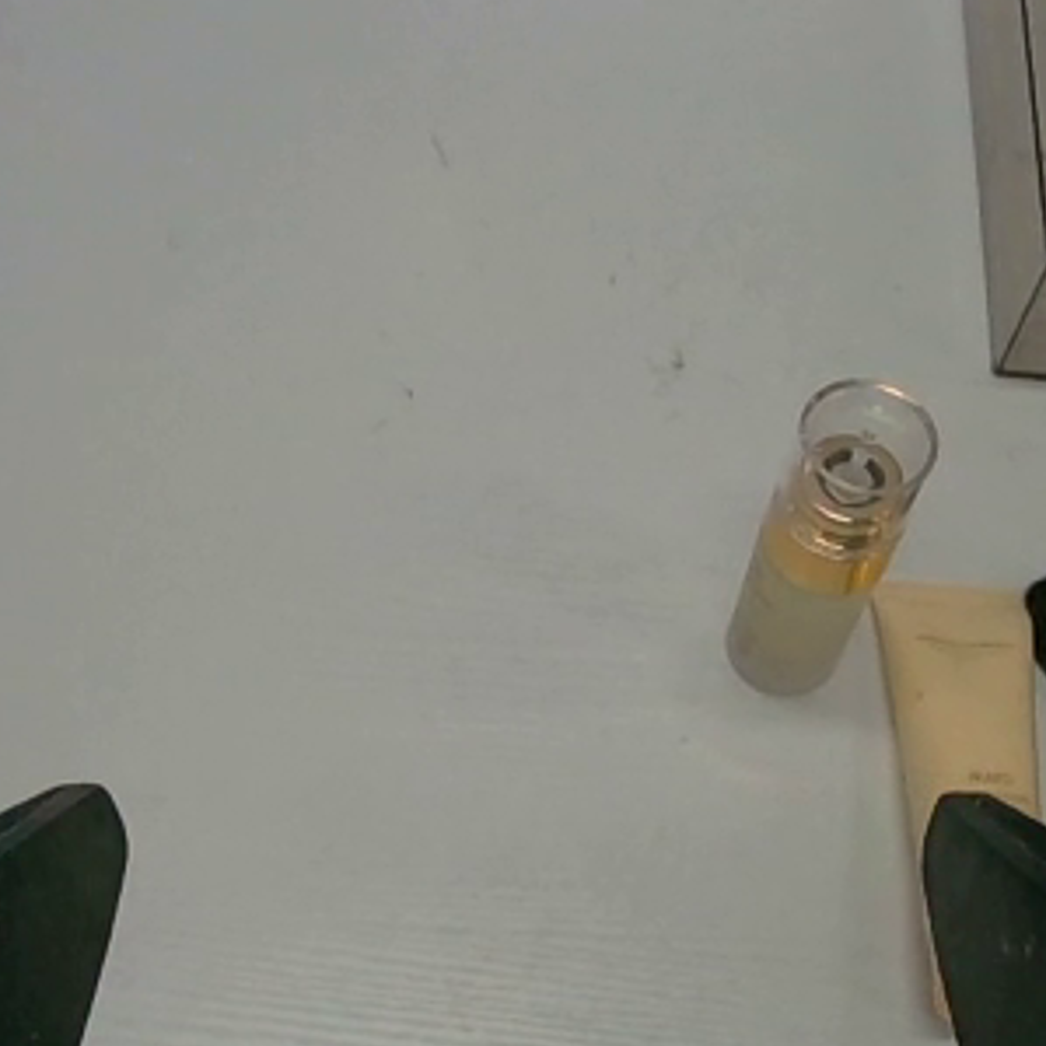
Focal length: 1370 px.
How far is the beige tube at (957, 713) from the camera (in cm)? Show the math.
Physical size ≈ 4.5 cm
Opposite edges: (896, 724), (1034, 701)
Apparent size = √((1034 - 896)² + (724 - 701)²) = 140 px
Distance from the camera = focal length · physical size / apparent size = 1370 · 4.5 / 140 = 44.0 cm
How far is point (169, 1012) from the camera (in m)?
0.381
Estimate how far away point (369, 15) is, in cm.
55.8
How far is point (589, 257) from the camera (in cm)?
50.6
